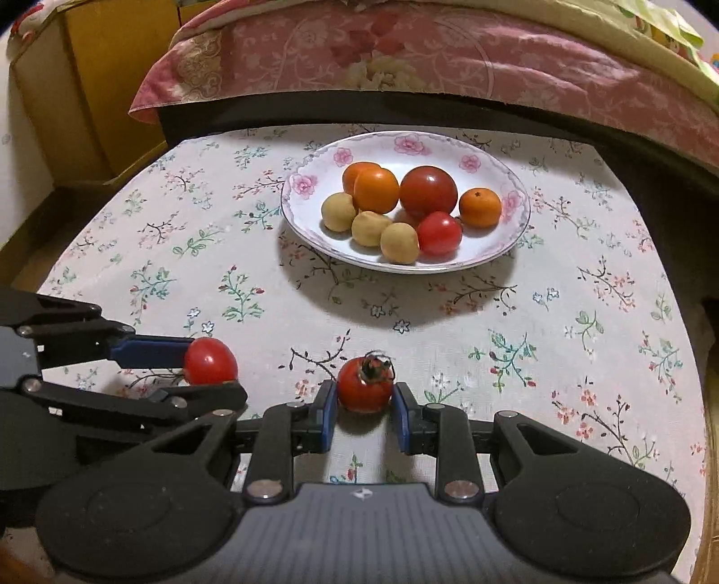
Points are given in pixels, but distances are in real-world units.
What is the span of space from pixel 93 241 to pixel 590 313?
18.24 inches

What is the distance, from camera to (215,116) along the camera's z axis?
38.0 centimetres

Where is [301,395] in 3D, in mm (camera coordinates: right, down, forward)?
(-35, 47, 177)

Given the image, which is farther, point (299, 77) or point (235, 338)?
point (299, 77)

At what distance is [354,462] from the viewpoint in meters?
0.154

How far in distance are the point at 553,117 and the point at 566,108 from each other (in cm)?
2.1

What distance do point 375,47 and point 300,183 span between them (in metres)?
0.198

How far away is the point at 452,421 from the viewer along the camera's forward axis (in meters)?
0.092

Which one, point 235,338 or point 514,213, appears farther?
point 514,213

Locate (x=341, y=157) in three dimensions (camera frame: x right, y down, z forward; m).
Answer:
(-0.022, -0.139, 0.281)

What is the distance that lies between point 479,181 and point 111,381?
33.0 centimetres

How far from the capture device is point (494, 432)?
0.091 m

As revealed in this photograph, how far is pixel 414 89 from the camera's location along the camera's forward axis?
303 millimetres

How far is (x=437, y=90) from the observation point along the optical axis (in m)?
0.297

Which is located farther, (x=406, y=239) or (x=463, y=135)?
(x=463, y=135)

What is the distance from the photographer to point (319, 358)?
191 mm

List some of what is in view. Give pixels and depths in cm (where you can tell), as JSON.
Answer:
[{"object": "plate", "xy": [310, 229]}, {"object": "stemmed tomato", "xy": [365, 383], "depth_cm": 14.1}]

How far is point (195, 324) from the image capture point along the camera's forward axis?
0.677 feet
